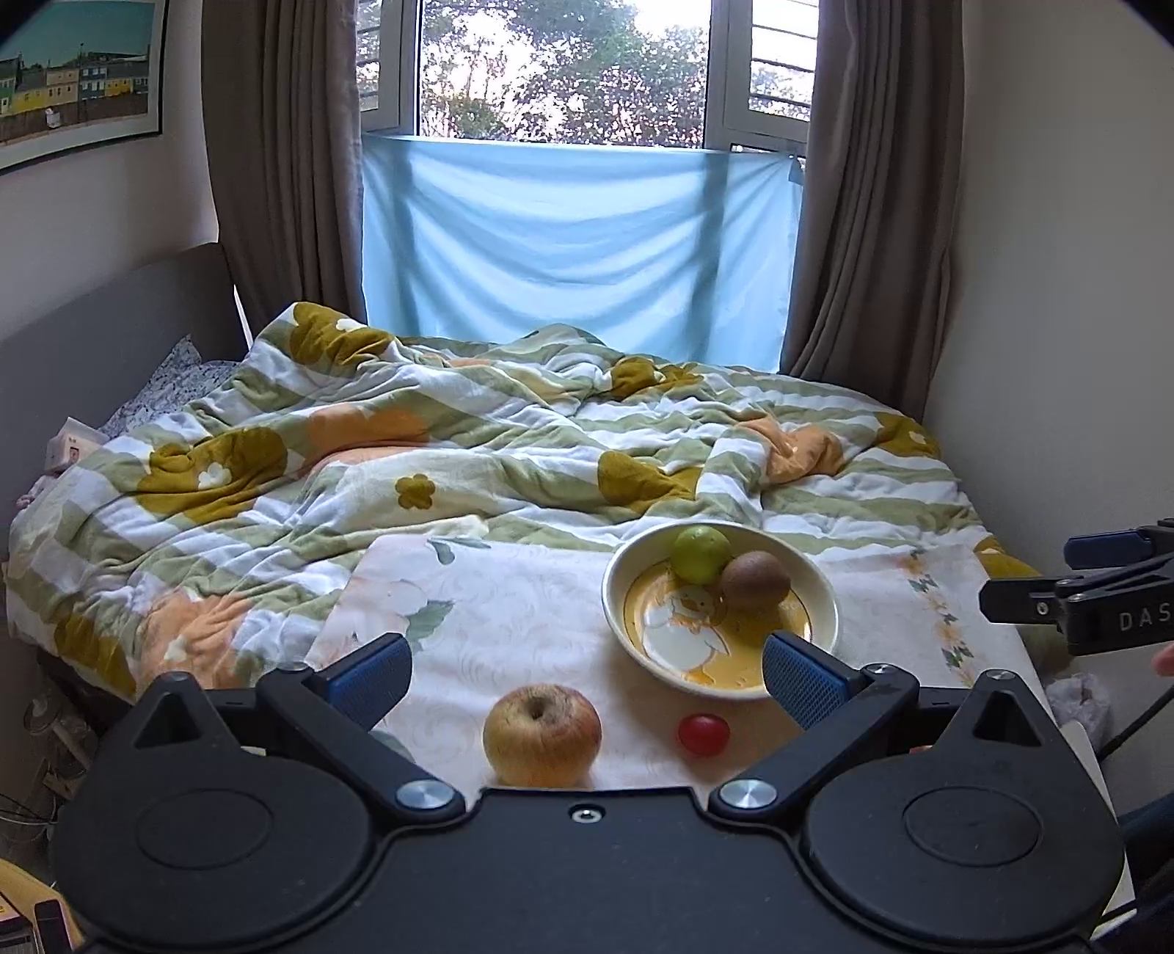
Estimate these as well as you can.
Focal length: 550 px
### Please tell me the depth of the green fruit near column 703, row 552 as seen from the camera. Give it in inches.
17.4 in

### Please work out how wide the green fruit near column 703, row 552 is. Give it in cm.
4.8 cm

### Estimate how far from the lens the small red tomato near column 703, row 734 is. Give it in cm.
33.2 cm

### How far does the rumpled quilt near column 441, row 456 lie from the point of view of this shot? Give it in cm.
87.4 cm

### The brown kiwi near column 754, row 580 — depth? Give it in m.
0.420 m

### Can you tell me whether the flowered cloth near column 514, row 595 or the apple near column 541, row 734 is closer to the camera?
the apple

